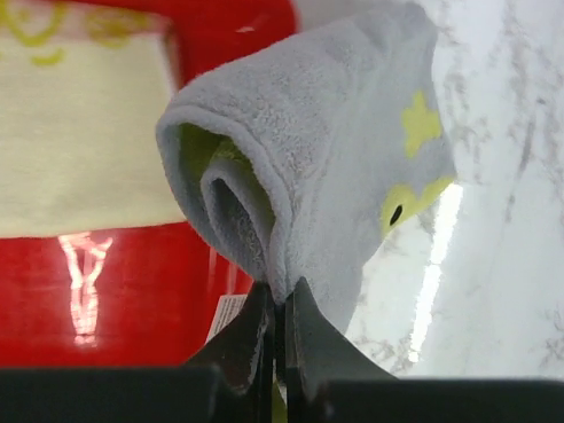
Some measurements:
From the lens, the surface at (147, 194) is about 258 millimeters away.
Taking depth into account, the surface at (190, 145) and the surface at (56, 265) are 204 millimeters apart.
Along the camera's viewing axis, the surface at (190, 145) is 136 millimeters out.
Measured in 3D, the distance from the surface at (69, 110) to the surface at (460, 28) is 261 millimeters.
The camera's distance to the surface at (6, 118) comes out to 236 millimeters.
From the camera, the surface at (69, 110) is more distant than the surface at (306, 345) by 155 millimeters.
From the look of it, the surface at (56, 265) is 292 millimeters from the camera.
From the lens, the surface at (460, 28) is about 317 millimeters away.
